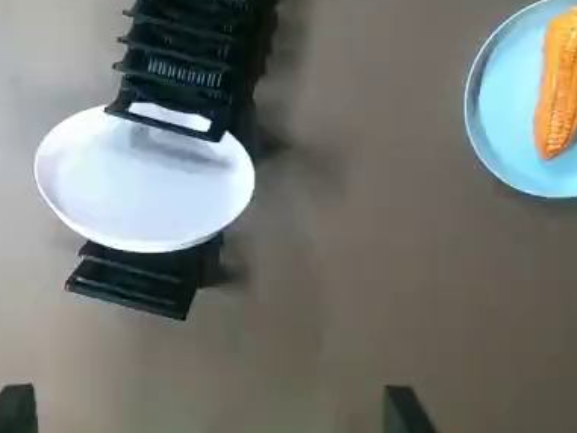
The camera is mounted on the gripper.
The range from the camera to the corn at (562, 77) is 0.52m.
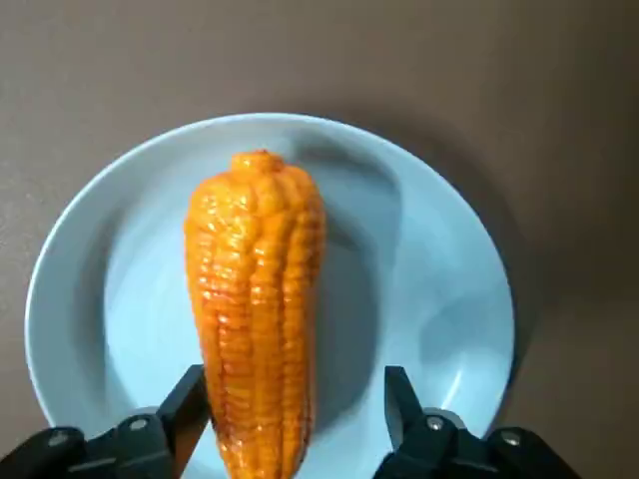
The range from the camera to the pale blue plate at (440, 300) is 0.16m.
